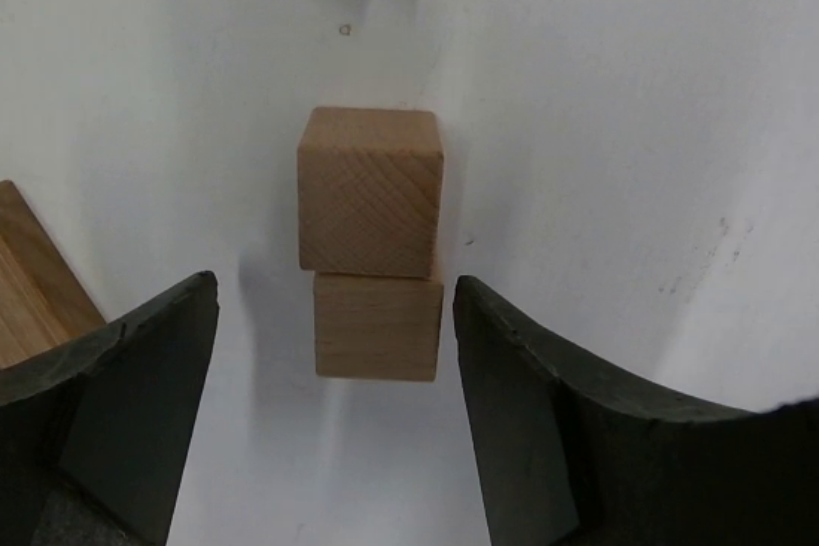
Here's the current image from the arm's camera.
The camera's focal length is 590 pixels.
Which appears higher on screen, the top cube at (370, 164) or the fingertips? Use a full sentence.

The top cube at (370, 164) is higher in the 2D image.

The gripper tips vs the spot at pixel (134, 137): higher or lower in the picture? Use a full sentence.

In the picture, the gripper tips appear lower than the spot at pixel (134, 137).

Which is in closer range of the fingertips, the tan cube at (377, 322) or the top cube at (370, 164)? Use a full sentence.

Given the tan cube at (377, 322) and the top cube at (370, 164), the closer one to the gripper is the tan cube.

